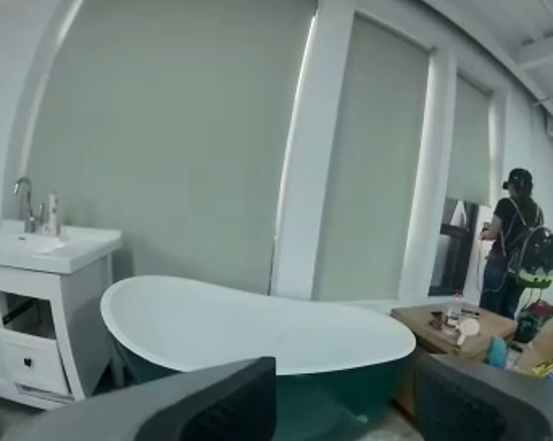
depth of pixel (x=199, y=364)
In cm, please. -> Approximately 100.7 centimeters
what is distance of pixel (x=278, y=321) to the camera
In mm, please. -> Approximately 1234 millimeters
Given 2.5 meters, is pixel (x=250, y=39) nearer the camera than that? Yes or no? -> Yes
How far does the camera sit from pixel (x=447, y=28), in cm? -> Approximately 143.6 centimeters
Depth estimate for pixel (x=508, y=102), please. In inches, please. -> Approximately 63.6 inches
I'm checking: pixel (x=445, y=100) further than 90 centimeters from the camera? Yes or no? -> Yes
